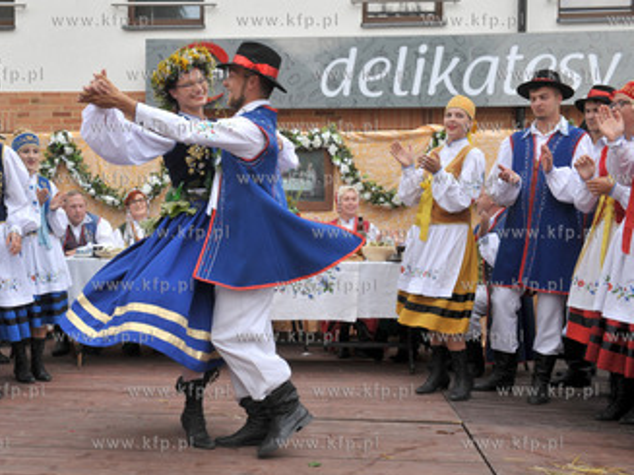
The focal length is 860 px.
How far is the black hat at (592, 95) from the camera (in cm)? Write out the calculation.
Opposite edges: (574, 101), (614, 91)
Actual size ≈ 25.6 cm
Size in pixels = √((614 - 574)² + (101 - 91)²) = 41 px
Depth = focal length × actual size / size in pixels = 860 × 25.6 / 41 = 537.0 cm
